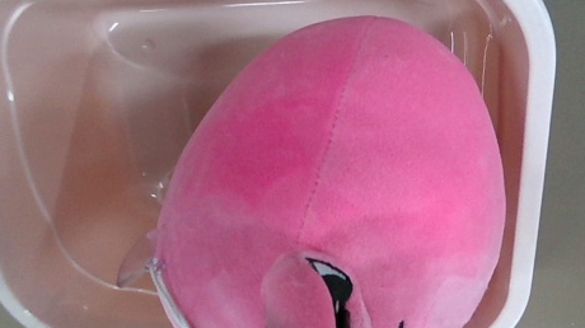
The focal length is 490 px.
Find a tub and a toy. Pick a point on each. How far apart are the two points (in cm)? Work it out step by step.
Tub: pixel (536, 104), depth ≈ 22.8 cm
Toy: pixel (354, 168), depth ≈ 18.1 cm
Difference across the image ≈ 9.0 cm
Depth difference = 22.8 - 18.1 = 4.7 cm
Straight-line distance = √(difference across the image² + depth difference²) = √(9.0² + 4.7²) = 10.2 cm
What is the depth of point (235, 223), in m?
0.177
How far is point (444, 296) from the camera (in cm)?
19.1
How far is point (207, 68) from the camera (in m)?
0.382
